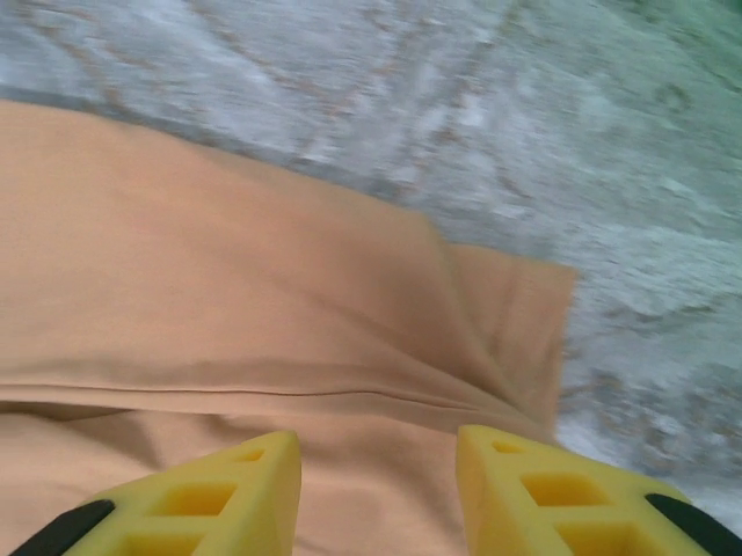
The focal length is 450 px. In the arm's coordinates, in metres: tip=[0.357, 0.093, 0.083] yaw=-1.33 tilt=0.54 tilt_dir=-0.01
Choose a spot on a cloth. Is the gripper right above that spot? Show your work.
Cloth: at (204, 300)
Going straight down, the gripper lands at: (351, 399)
Gap right in the picture ≈ -0.048 m
Gap up in the picture ≈ 0.034 m
Picture right, in the arm's axes = (cos(yaw), sin(yaw)) = (cos(-1.33), sin(-1.33)) = (0.238, -0.971)
Picture up, in the arm's axes = (-sin(yaw), cos(yaw)) = (0.971, 0.238)
Move = gap right × picture right + gap up × picture up = -0.048 × (0.238, -0.971) + 0.034 × (0.971, 0.238) = (0.022, 0.055) m
Goal = tip + move = (0.357, 0.093) + (0.022, 0.055) = (0.379, 0.148) m
Length of the move = √(0.022² + 0.055²) = 0.059 m
Lined up (within 0.02 m)? 0.059 ≥ 0.02, so no
